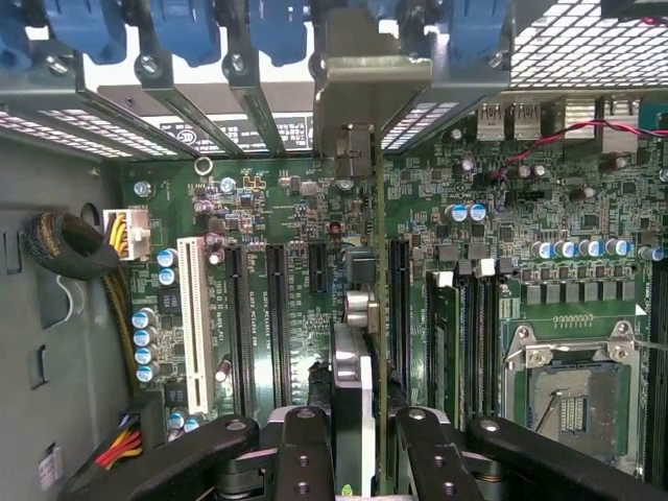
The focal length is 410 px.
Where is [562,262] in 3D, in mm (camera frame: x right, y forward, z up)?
(120, 214, -4)

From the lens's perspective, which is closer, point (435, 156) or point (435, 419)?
point (435, 419)

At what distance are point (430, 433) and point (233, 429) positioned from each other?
4.7 cm

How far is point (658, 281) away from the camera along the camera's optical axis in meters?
0.217

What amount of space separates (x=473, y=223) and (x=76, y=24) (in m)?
0.181

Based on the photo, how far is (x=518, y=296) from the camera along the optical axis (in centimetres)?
21.5

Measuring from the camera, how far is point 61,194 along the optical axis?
162 mm

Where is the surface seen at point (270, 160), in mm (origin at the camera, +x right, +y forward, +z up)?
(-31, 202, 47)

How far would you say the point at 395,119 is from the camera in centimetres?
13.5

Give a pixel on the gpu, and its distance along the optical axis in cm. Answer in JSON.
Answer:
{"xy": [364, 346], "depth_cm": 13.3}

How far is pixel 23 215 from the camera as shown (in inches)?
5.58

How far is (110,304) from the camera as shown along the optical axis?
0.197 meters

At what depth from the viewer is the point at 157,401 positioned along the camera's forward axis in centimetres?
20.2

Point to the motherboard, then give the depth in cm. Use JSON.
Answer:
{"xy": [314, 271], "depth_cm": 19.8}

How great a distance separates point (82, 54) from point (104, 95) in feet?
0.037

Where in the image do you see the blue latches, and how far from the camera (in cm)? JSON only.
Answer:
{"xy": [189, 31], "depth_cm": 8.3}

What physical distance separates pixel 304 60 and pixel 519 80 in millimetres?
104

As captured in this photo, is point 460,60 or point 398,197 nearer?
point 460,60

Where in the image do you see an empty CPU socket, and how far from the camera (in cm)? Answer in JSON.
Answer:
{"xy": [574, 381], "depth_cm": 21.8}

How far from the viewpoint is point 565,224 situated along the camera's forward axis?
0.212 metres

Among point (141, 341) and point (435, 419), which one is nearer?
point (435, 419)
